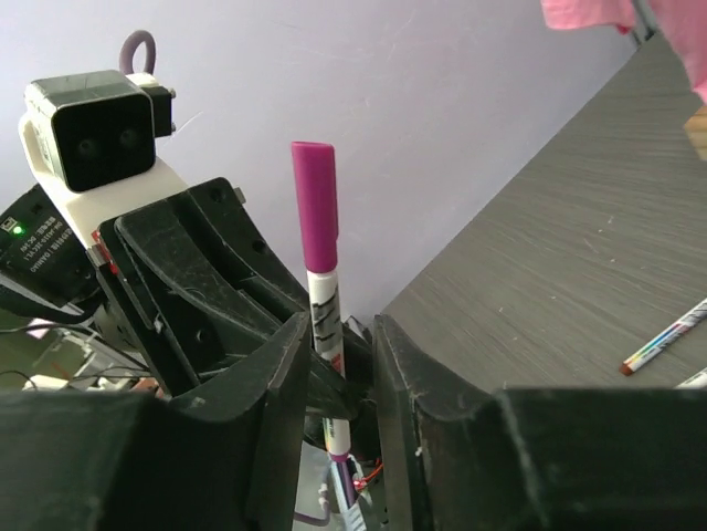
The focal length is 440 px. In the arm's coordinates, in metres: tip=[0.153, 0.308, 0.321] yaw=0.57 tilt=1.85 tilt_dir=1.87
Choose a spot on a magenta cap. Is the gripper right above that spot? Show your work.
Magenta cap: at (313, 159)
Where the gripper would land: (341, 322)
Gap right in the image ≈ 0.034 m (measured parallel to the ground, though from here the point appears left of the landing spot)
Gap up in the image ≈ -0.005 m (measured parallel to the ground, though from here the point appears above the landing spot)
Image right, in the arm's axes = (cos(yaw), sin(yaw)) = (cos(0.57), sin(0.57)) = (0.842, 0.540)
Image up, in the arm's axes = (-sin(yaw), cos(yaw)) = (-0.540, 0.842)
Move = gap right × image right + gap up × image up = 0.034 × (0.842, 0.540) + (-0.005) × (-0.540, 0.842) = (0.031, 0.014) m
Goal = tip + move = (0.153, 0.308) + (0.031, 0.014) = (0.184, 0.322) m
Distance to move = √(0.031² + 0.014²) = 0.034 m
Lined up (within 0.02 m)? 0.034 ≥ 0.02, so no
